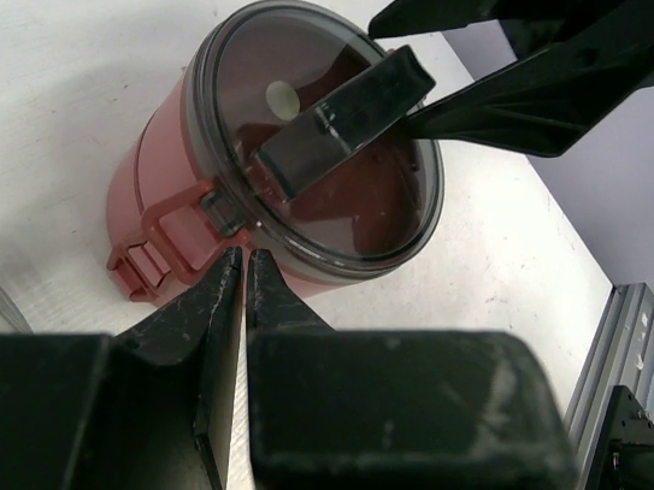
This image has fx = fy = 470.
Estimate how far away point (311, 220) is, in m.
0.194
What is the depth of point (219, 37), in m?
0.202
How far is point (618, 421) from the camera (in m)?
0.510
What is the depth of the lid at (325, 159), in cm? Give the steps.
True size ≈ 13.3 cm
Endpoints: (244, 10), (384, 266)
Size in pixels = √((384 - 244)² + (266 - 10)²) = 292 px
Depth = focal length × true size / size in pixels = 470 × 13.3 / 292 = 21.4 cm
